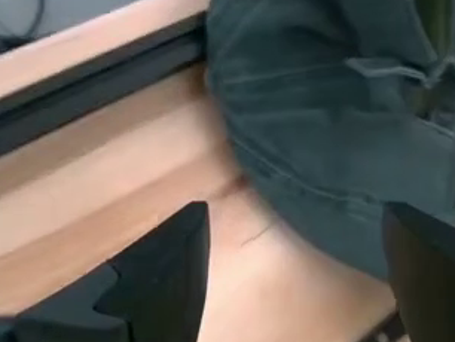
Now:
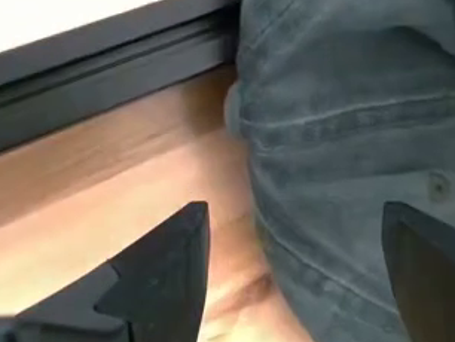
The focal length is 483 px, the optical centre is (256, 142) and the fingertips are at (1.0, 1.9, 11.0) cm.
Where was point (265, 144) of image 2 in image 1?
[226, 95]
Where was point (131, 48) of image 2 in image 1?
[138, 59]
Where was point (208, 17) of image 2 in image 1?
[187, 34]
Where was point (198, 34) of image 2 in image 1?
[182, 45]
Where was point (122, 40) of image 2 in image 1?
[131, 56]
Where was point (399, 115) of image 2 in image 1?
[308, 76]
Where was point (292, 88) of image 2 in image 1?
[235, 64]
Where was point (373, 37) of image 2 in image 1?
[275, 35]
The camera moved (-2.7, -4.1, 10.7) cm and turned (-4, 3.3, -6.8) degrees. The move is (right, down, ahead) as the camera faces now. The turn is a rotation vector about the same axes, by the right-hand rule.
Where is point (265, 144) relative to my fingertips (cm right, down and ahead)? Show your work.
Same point in image 1: (226, 95)
Lens distortion: small
Without the rotation = (226, 95) rotated by (4, -3.3, 6.8) degrees = (205, 55)
Parallax in y = 55 - 144 = -89 px
Pixels from centre = 55 - 142 = -87 px
Depth = (focal length * move down - pixels from centre * move ahead) / parallax = (483 * (-4.1) - (-87) * 10.7) / (-89) = (-1980.3 - (-930.9)) / (-89) = -1049.4 / (-89) = 11.8 cm
Right of the camera = (x - centre x) * depth / focal length = (265 - 256) * 11.8 / 483 = 0.2 cm
Down from the camera = (y - centre y) * depth / focal length = (144 - 142) * 11.8 / 483 = 0.0 cm
From the fingertips = (right, down, depth) - fingertips = (0.2, 0.0, 11.8) - (1.0, 1.9, 11.0) = (-0.8, -1.9, 0.8) cm
Is that point where the fingertips would close? maybe
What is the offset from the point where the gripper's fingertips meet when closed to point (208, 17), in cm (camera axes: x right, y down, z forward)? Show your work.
Same point in image 1: (187, 34)
Lens distortion: small
Without the rotation = (187, 34) rotated by (4, -3.3, 6.8) degrees = (173, -13)
Parallax in x = 173 - 208 = -35 px
Pixels from centre = 173 - 256 = -83 px
Depth = (focal length * move right - pixels from centre * move ahead) / parallax = (483 * (-2.7) - (-83) * 10.7) / (-35) = (-1304.1 - (-888.1)) / (-35) = -416 / (-35) = 11.9 cm
Right of the camera = (x - centre x) * depth / focal length = (208 - 256) * 11.9 / 483 = -1.2 cm
Down from the camera = (y - centre y) * depth / focal length = (17 - 142) * 11.9 / 483 = -3.1 cm
From the fingertips = (right, down, depth) - fingertips = (-1.2, -3.1, 11.9) - (1.0, 1.9, 11.0) = (-2.2, -5.0, 0.9) cm
Is that point where the fingertips would close? no
